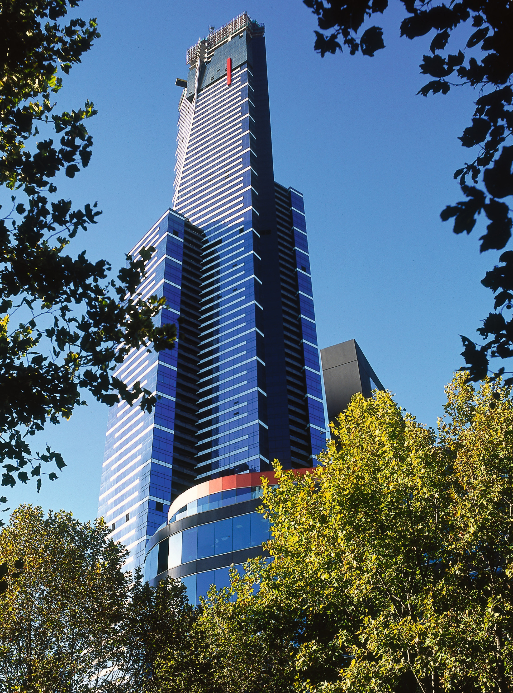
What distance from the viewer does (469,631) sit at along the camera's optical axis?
12947mm

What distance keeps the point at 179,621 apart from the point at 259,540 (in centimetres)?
1822

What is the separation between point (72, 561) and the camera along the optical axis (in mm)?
17451

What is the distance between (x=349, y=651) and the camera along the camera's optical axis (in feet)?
51.2

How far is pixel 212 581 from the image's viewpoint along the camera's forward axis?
36502mm

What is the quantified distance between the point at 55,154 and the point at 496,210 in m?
7.43

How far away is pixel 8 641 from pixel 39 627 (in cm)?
85

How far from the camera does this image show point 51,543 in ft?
58.4

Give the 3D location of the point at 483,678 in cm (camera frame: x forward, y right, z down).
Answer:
(1306, 506, 743)

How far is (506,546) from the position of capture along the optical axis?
1527 cm

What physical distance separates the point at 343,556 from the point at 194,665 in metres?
5.85

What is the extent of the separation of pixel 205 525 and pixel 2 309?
33004mm

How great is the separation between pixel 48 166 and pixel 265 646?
14.2m

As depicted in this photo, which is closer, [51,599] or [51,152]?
[51,152]

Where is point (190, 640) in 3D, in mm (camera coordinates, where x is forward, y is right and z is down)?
(17751, -2049, 9077)

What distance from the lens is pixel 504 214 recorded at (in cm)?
432

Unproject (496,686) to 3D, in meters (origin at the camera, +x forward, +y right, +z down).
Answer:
(13.73, 5.63, 7.98)

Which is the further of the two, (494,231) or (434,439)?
(434,439)

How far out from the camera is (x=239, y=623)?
56.1 ft

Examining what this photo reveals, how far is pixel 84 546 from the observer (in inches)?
755

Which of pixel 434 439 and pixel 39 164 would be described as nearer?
pixel 39 164

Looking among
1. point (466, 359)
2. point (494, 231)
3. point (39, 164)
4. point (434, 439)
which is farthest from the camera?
point (434, 439)

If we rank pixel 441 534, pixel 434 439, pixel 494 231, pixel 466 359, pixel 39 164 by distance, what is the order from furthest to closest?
pixel 434 439 → pixel 441 534 → pixel 39 164 → pixel 466 359 → pixel 494 231
